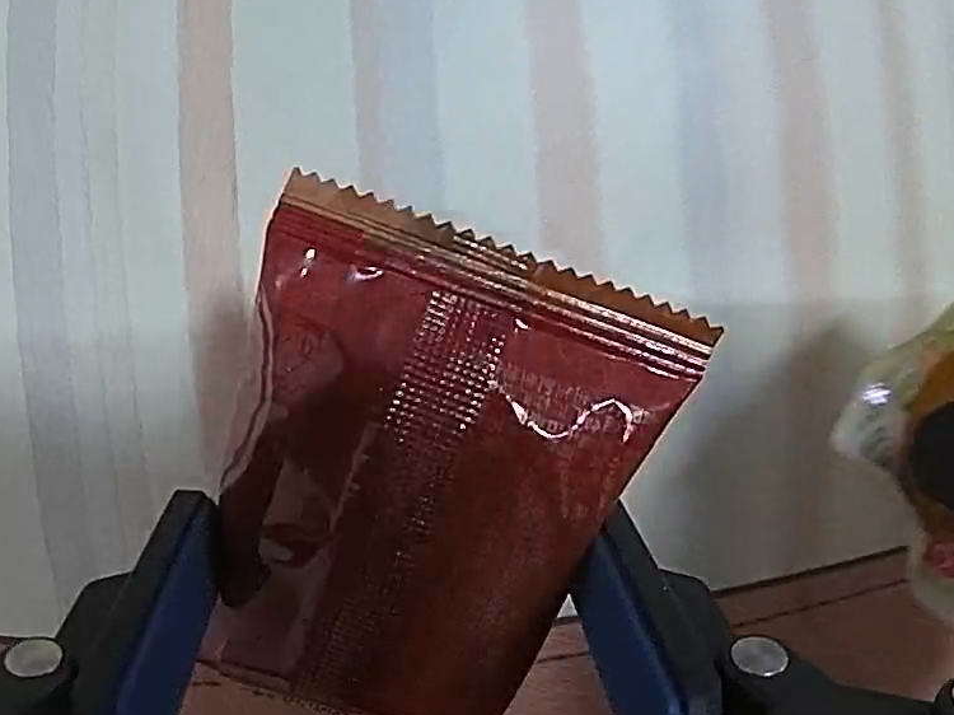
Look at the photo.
**Question:** teleop here, will the dark red foil pouch fit between the pads at 2 centimeters open? (yes/no)
**Answer:** No

**Question:** please estimate depth for the dark red foil pouch
Answer in centimetres. No need to be exact. Digits only.
**Answer:** 10

